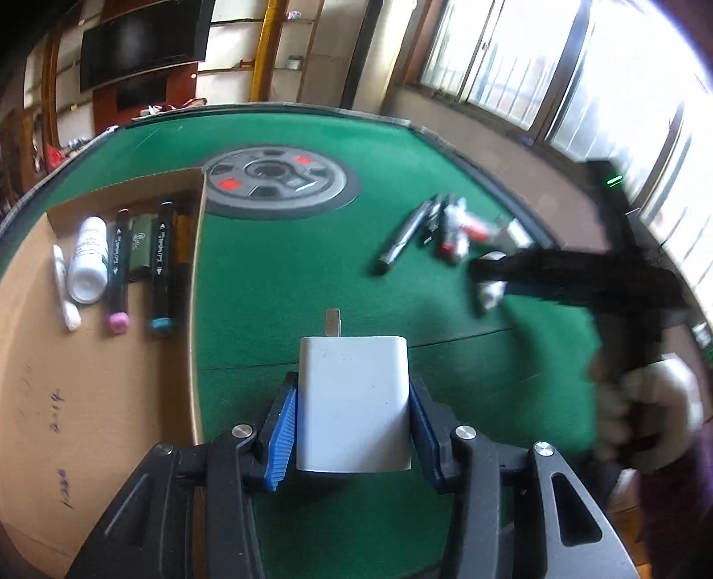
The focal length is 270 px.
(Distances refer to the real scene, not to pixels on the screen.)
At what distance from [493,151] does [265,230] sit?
4.572 feet

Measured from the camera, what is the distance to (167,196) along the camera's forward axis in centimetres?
20.8

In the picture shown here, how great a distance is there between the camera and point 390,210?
293mm

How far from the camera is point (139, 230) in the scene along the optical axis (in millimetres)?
174

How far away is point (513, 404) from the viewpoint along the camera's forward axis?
0.167 metres

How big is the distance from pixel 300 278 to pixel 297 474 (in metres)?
0.132

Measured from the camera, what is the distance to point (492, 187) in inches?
18.12

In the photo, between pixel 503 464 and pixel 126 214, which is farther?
pixel 126 214

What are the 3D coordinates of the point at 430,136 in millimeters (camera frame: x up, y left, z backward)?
(467, -214, -618)

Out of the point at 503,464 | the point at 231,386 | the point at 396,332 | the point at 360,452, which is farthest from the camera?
the point at 396,332

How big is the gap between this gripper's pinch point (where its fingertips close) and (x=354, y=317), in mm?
61

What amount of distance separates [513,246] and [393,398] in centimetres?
26.4

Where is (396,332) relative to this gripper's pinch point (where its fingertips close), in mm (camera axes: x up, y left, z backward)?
(18, -31, -54)

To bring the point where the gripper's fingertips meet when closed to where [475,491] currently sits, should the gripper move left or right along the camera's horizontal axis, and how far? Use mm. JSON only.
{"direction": "right", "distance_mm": 29}

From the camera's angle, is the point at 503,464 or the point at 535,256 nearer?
the point at 503,464

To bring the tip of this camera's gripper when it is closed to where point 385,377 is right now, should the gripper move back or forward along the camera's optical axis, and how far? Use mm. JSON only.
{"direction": "back", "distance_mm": 30}

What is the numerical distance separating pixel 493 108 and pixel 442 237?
1641 mm

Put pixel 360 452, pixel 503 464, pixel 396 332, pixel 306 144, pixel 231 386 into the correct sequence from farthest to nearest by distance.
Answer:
pixel 306 144 → pixel 396 332 → pixel 231 386 → pixel 360 452 → pixel 503 464

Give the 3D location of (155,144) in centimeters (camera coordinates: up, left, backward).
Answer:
(29.4, 35.1, -33.0)

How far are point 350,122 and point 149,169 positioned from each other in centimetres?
50.3

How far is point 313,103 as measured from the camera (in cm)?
178.2

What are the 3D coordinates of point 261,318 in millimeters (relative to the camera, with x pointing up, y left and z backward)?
(-6, 56, -166)

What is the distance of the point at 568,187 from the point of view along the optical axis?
79.0 centimetres

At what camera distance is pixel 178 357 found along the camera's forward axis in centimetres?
13.3

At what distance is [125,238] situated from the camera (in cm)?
16.1

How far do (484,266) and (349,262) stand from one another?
0.349ft

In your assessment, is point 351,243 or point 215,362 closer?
point 215,362
